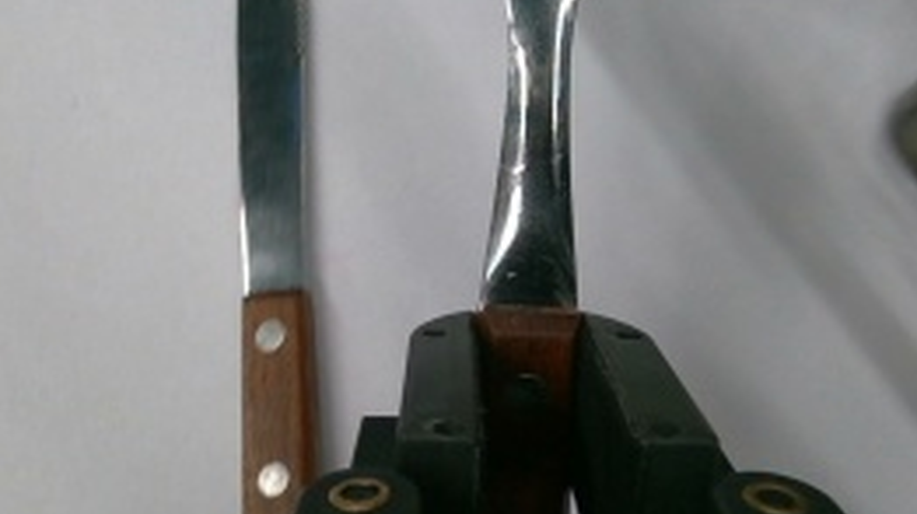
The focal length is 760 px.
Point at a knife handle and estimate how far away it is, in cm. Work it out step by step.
Location: (281, 438)
Edges: (243, 435), (313, 435)
Span in pixels = 313 - 243 = 70 px
Physical span ≈ 1.3 cm
Depth = focal length * physical span / span in pixels = 760 * 1.3 / 70 = 14.1 cm
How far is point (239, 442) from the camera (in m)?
0.153
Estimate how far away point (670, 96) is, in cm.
15.5
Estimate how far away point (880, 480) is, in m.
0.141
